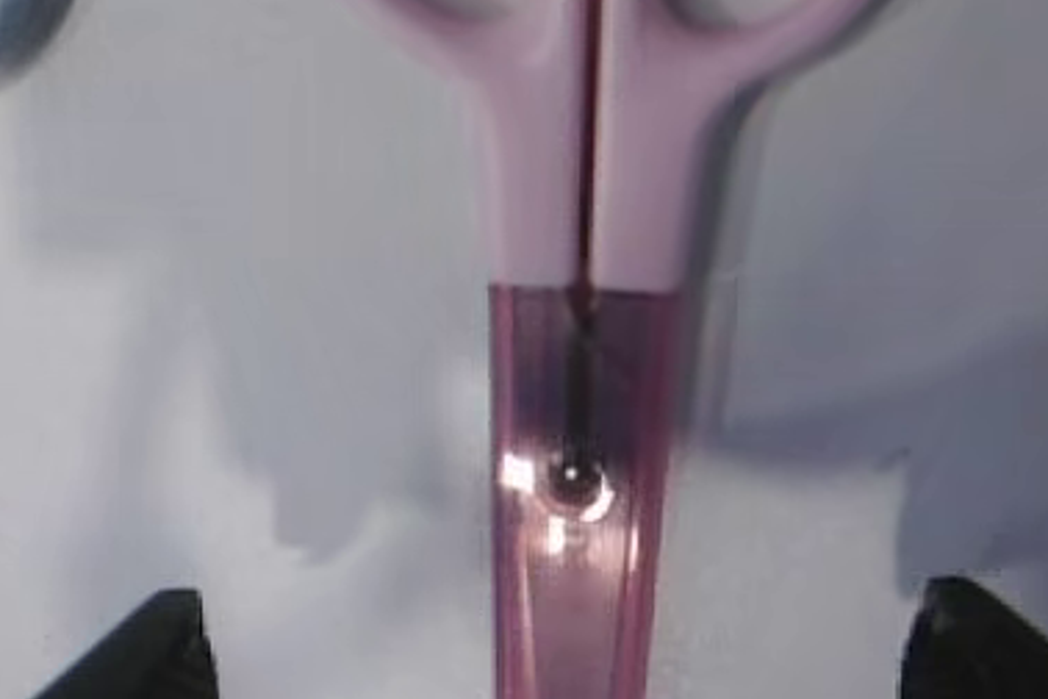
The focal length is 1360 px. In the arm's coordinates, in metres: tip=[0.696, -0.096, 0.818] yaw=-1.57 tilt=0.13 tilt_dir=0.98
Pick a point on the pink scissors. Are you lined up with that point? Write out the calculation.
Pink scissors: pixel (586, 323)
Going straight down, the gripper lands at: (562, 534)
Error right in the image ≈ 0.002 m
Error up in the image ≈ 0.023 m
Image right, in the arm's axes = (cos(yaw), sin(yaw)) = (cos(-1.57), sin(-1.57)) = (0.001, -1.000)
Image up, in the arm's axes = (-sin(yaw), cos(yaw)) = (1.000, 0.001)
Move = error right · image right + error up · image up = 0.002 · (0.001, -1.000) + 0.023 · (1.000, 0.001) = (0.023, -0.002) m
New position = tip + move = (0.696, -0.096) + (0.023, -0.002) = (0.719, -0.098) m
Distance to move = √(0.023² + (-0.002)²) = 0.023 m
Lined up (within 0.02 m)? 0.023 ≥ 0.02, so no
